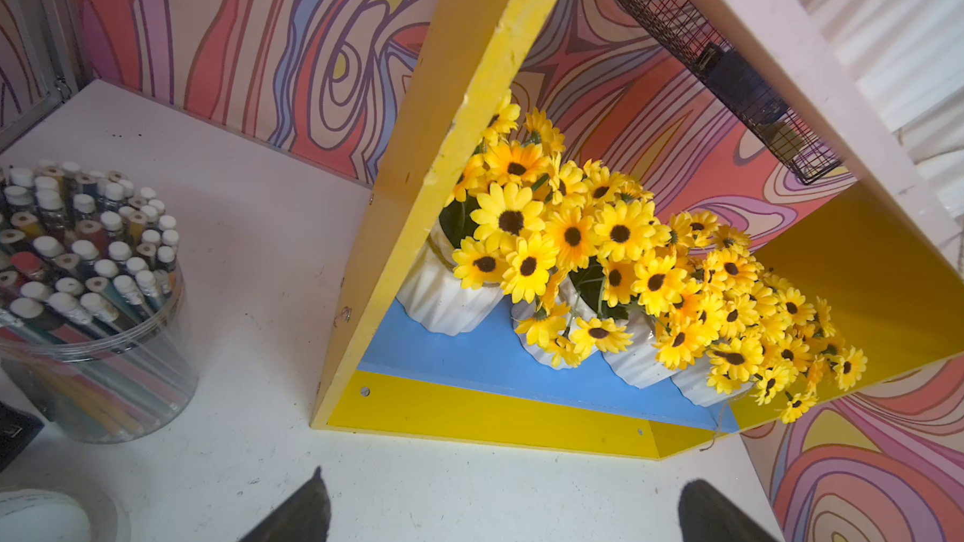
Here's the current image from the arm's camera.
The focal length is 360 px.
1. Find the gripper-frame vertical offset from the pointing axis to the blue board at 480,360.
10.0 cm down.
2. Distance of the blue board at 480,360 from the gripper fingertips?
21.8 cm.
